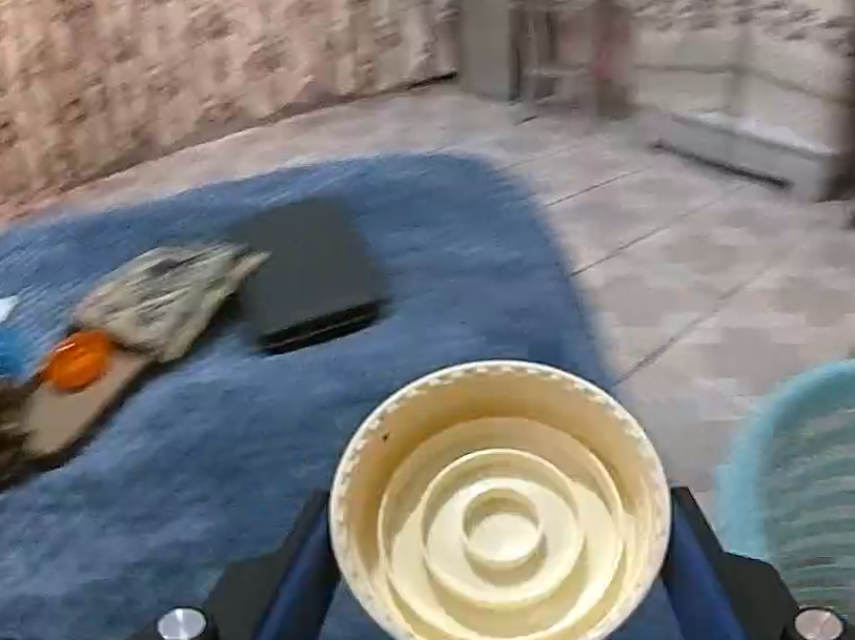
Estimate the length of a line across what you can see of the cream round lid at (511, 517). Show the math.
Real size ≈ 6.0 cm
Edges: (330, 517), (670, 517)
Apparent size = 670 - 330 = 340 px
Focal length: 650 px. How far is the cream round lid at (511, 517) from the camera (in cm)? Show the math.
Depth = focal length × real size / apparent size = 650 × 6.0 / 340 = 11.5 cm
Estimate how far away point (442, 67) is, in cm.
300.4
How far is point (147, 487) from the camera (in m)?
0.25
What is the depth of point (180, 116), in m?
2.32
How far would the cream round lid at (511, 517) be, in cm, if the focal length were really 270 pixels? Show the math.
Depth = focal length × real size / apparent size = 270 × 6.0 / 340 = 4.8 cm
